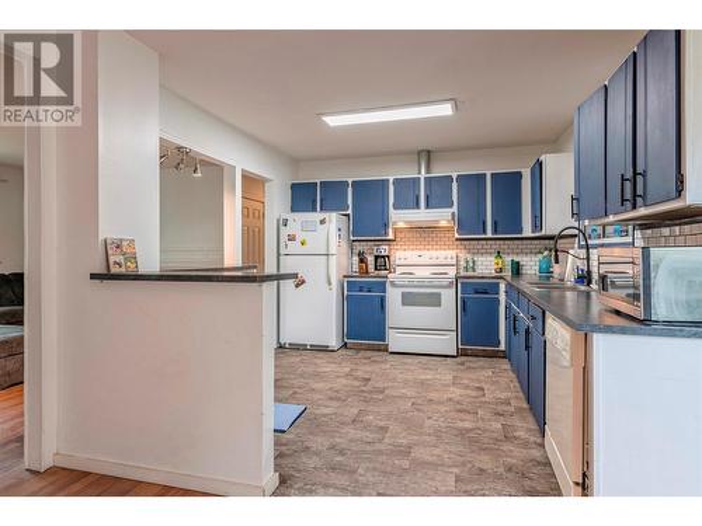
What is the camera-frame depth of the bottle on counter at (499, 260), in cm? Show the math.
Edge pixels: (498, 250), (498, 273)
Physical span across the line of sight: about 28.4 cm
Span in the image = 273 - 250 = 23 px
Focal length: about 410 px
Depth = focal length * physical span / span in the image = 410 * 28.4 / 23 = 506.3 cm
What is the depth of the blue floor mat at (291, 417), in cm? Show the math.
Edge pixels: (273, 409), (307, 409)
Physical span across the line of sight: about 23.5 cm
Span in the image = 307 - 273 = 34 px
Depth = focal length * physical span / span in the image = 410 * 23.5 / 34 = 283.4 cm
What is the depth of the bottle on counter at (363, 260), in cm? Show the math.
Edge pixels: (362, 249), (363, 274)
Physical span across the line of sight: about 32.8 cm
Span in the image = sqrt((363 - 362)^2 + (274 - 249)^2) = 25 px
Depth = focal length * physical span / span in the image = 410 * 32.8 / 25 = 537.9 cm
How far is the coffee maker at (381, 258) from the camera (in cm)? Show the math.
Edge pixels: (381, 244), (382, 272)
Physical span across the line of sight: about 37.1 cm
Span in the image = sqrt((382 - 381)^2 + (272 - 244)^2) = 28 px
Depth = focal length * physical span / span in the image = 410 * 37.1 / 28 = 543.2 cm
